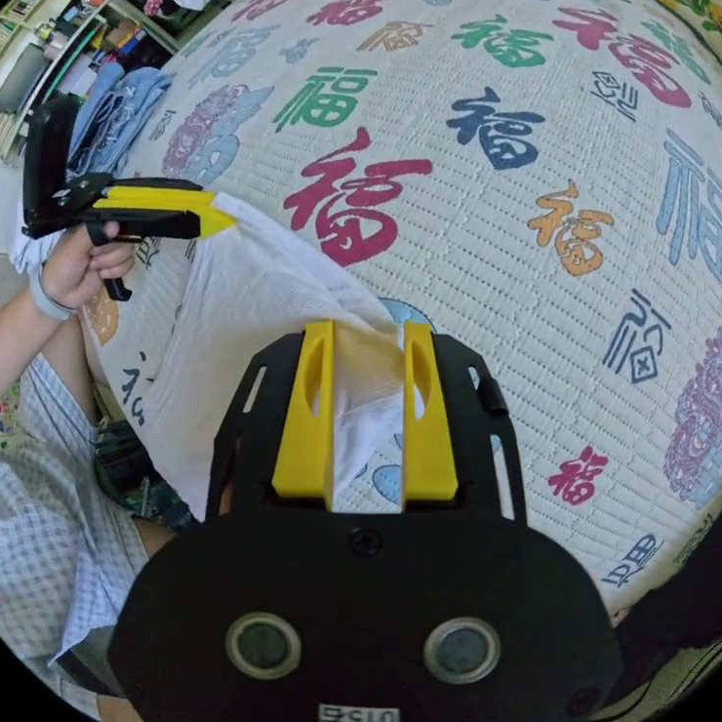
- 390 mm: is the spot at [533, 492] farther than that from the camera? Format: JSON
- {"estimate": false}
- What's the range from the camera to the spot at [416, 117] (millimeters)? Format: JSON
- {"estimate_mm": 190}
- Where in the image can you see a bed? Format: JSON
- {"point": [525, 148]}
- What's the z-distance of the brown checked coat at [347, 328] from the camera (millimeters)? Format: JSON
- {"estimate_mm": null}
